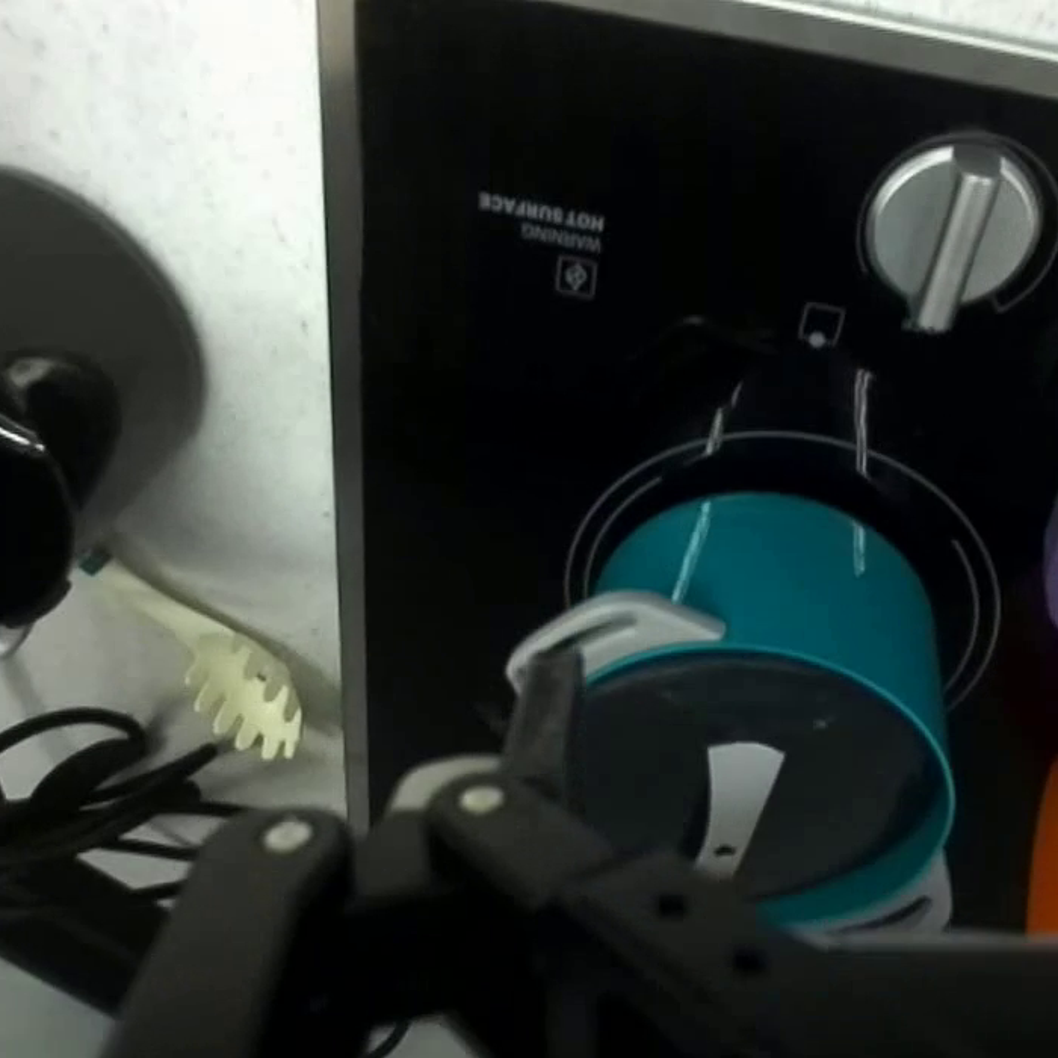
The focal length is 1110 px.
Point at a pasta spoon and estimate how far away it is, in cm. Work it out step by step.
Position in the image: (236, 680)
Endpoints: (158, 588), (294, 754)
Apparent size = √((294 − 158)² + (754 − 588)²) = 215 px
Actual size ≈ 8.0 cm
Distance = focal length × actual size / apparent size = 1110 × 8.0 / 215 = 41.3 cm
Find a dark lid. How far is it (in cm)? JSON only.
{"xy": [848, 780], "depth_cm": 28.6}
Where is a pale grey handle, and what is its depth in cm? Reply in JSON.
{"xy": [739, 794], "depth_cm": 28.2}
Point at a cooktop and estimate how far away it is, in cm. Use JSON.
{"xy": [479, 452], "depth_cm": 34.8}
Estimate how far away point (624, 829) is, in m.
0.303
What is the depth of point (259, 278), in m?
0.326
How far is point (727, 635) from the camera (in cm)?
27.1
